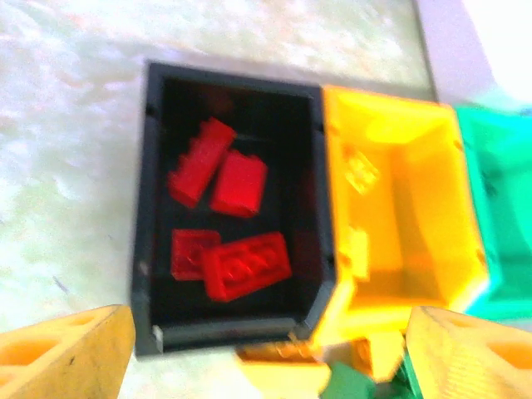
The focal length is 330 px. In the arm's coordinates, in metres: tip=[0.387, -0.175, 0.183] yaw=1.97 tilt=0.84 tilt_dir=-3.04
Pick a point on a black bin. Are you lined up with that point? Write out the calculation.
Black bin: pixel (143, 208)
Where the gripper would land, going straight down: (209, 295)
Offset right in the picture ≈ -0.045 m
Offset up in the picture ≈ 0.046 m
Picture right, in the arm's axes = (cos(yaw), sin(yaw)) = (cos(1.97), sin(1.97)) = (-0.389, 0.921)
Picture up, in the arm's axes = (-sin(yaw), cos(yaw)) = (-0.921, -0.389)
Move = offset right × picture right + offset up × picture up = -0.045 × (-0.389, 0.921) + 0.046 × (-0.921, -0.389) = (-0.025, -0.059) m
Goal = tip + move = (0.387, -0.175) + (-0.025, -0.059) = (0.362, -0.234) m
Distance to move = √((-0.025)² + (-0.059)²) = 0.064 m
Lined up (within 0.02 m)? 0.064 ≥ 0.02, so no
